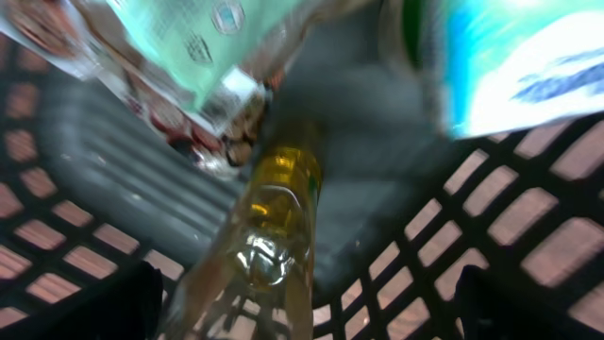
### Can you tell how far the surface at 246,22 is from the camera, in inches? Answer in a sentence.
From where the picture was taken, the surface at 246,22 is about 4.7 in away.

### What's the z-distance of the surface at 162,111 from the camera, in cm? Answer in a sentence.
From the lens, the surface at 162,111 is about 16.7 cm away.

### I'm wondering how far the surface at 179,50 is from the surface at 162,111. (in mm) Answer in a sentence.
The estimated distance from the surface at 179,50 to the surface at 162,111 is 53 mm.

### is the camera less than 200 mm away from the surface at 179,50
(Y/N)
Y

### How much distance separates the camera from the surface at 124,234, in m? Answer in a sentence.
The depth of the surface at 124,234 is 0.208 m.

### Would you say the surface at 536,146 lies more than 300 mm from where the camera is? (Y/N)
N

